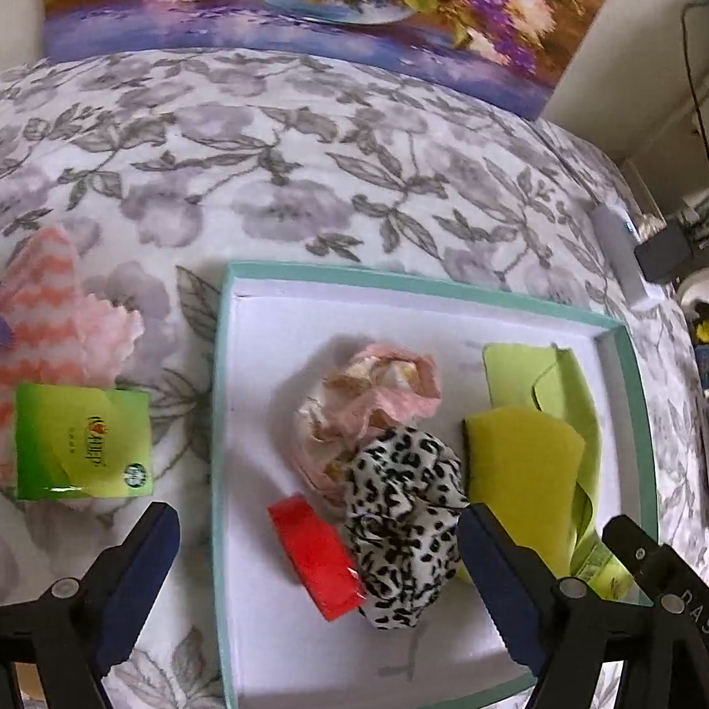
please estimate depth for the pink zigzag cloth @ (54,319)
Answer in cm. Around 15.2 cm.
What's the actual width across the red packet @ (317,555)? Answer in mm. Around 20 mm.
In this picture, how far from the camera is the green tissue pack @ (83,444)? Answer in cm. Around 14.2 cm.
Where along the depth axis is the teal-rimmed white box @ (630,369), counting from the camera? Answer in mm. Around 234 mm.
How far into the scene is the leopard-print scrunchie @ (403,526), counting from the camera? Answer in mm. Around 144 mm.
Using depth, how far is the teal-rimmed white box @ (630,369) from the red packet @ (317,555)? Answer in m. Around 0.276 m.
